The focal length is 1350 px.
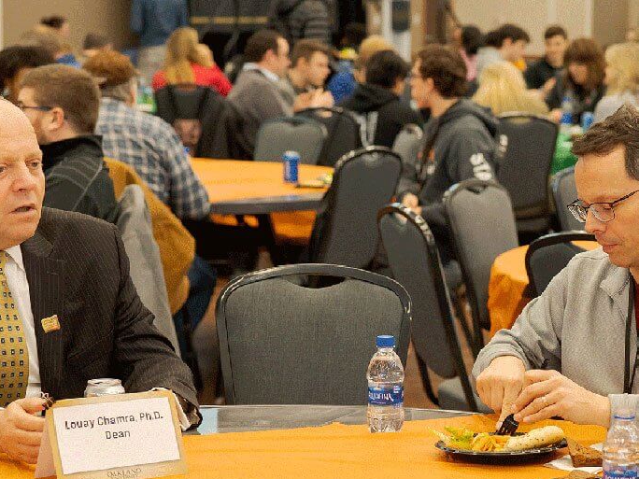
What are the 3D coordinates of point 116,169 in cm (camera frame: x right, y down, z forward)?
(-69, -24, 458)

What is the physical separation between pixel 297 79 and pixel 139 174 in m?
4.74

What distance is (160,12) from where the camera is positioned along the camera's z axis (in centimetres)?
1286

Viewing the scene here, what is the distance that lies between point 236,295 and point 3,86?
2.78 m

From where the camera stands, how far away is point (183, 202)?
5.50 m

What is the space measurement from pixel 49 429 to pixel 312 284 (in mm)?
3504

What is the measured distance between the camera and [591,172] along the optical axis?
2609 millimetres

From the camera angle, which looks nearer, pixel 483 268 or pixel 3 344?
pixel 3 344

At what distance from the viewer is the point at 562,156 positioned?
26.0 feet

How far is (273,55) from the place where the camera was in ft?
29.8

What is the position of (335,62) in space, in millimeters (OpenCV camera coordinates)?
(151, -1638, 12472)

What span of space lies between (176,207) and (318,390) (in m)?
2.42

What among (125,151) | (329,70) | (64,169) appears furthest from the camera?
(329,70)

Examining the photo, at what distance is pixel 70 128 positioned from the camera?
4.19 m

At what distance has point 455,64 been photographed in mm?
6326

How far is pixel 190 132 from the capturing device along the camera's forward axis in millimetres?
8310

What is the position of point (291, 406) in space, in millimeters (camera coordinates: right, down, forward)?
(-58, 343, 2764)

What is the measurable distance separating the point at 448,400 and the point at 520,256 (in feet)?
2.29

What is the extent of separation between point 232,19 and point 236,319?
12084 mm

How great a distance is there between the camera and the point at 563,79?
34.9ft

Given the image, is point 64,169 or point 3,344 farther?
point 64,169

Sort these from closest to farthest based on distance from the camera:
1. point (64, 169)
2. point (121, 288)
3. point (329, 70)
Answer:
point (121, 288) < point (64, 169) < point (329, 70)

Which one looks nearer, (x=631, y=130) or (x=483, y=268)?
(x=631, y=130)
